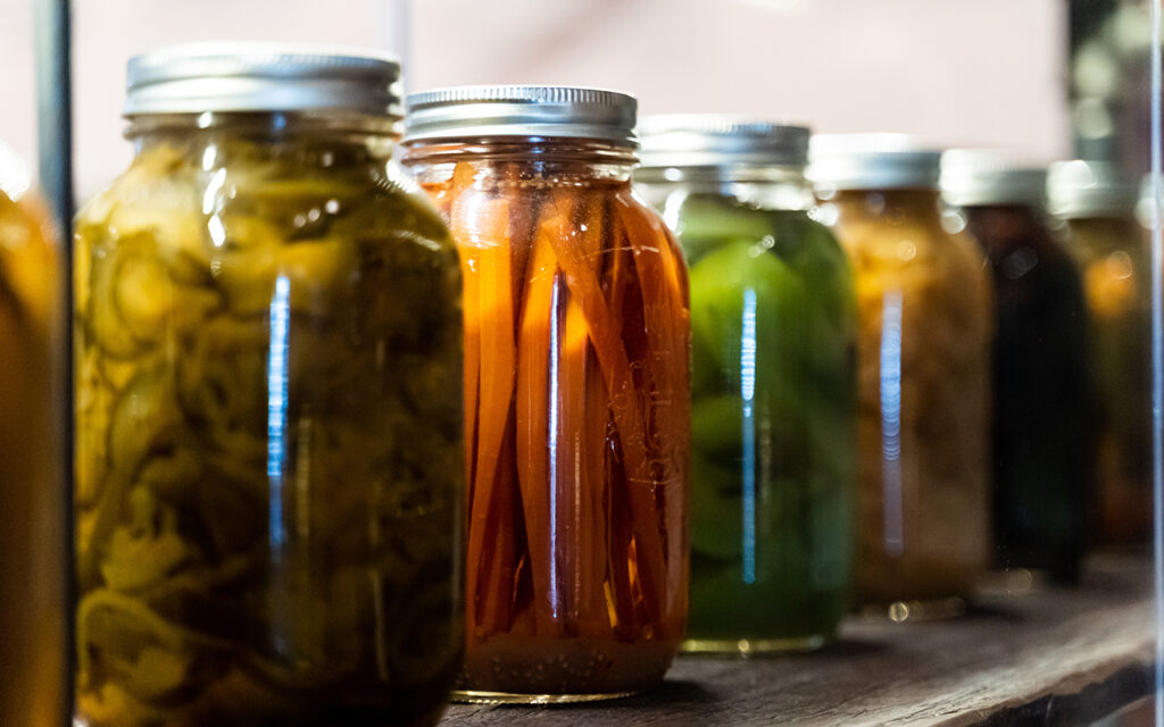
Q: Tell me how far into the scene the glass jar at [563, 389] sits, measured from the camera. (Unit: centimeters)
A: 89.5 cm.
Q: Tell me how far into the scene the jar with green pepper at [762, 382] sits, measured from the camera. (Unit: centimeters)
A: 102.8 cm.
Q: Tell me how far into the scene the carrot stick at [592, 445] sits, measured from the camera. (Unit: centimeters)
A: 89.8 cm.
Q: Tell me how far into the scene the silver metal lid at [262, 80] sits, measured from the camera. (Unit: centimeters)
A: 80.3 cm.
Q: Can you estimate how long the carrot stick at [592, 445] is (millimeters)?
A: 159 mm.
